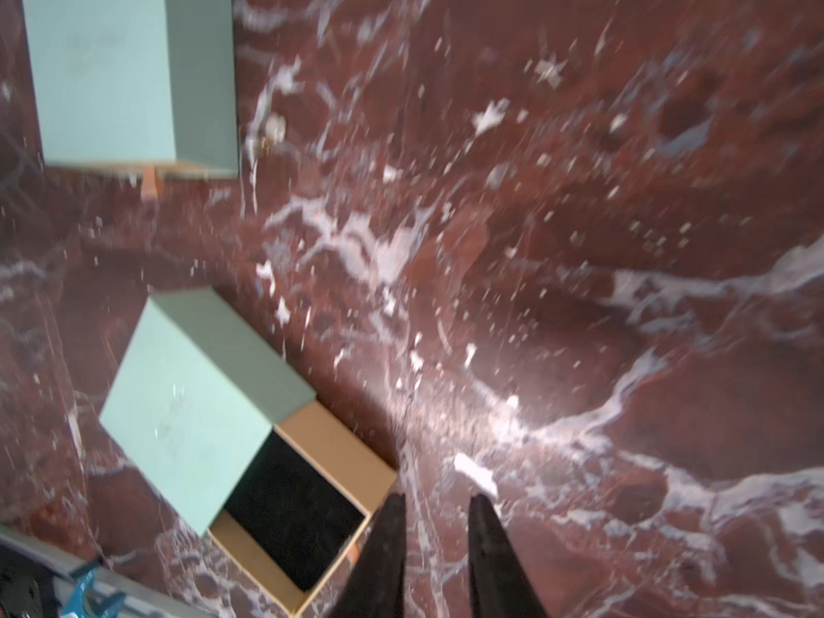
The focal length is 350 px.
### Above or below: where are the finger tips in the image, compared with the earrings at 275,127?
In the image, the finger tips are below the earrings at 275,127.

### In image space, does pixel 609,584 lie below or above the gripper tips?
Pixel 609,584 appears below the gripper tips in the image.

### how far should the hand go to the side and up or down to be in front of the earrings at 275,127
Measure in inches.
Just 3.3 inches to the left and 3.4 inches up.

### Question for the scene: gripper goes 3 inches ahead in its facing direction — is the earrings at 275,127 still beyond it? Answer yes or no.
yes

